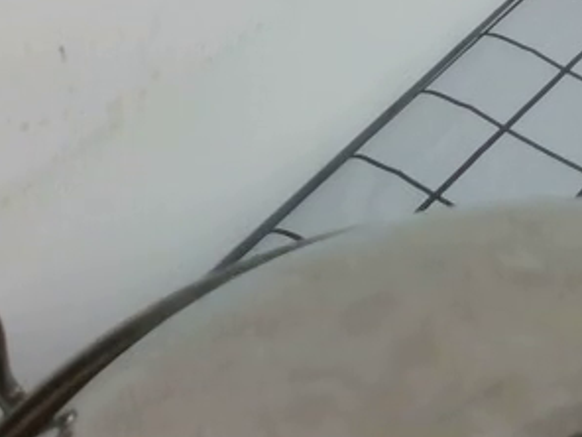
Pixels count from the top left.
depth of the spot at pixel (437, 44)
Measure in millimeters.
Around 469 mm.
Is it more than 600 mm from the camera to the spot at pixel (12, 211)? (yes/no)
No.
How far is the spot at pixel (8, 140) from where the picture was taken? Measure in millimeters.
Around 287 mm.
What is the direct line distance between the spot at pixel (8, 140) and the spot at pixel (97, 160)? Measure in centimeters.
Around 3.5 cm.
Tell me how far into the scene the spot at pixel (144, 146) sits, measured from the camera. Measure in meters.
Around 0.333 m.
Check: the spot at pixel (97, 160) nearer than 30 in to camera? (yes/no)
Yes.
